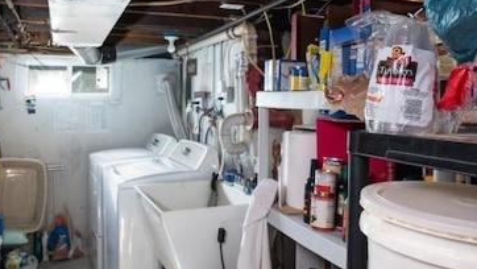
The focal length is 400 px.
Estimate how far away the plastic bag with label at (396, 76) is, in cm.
74.2
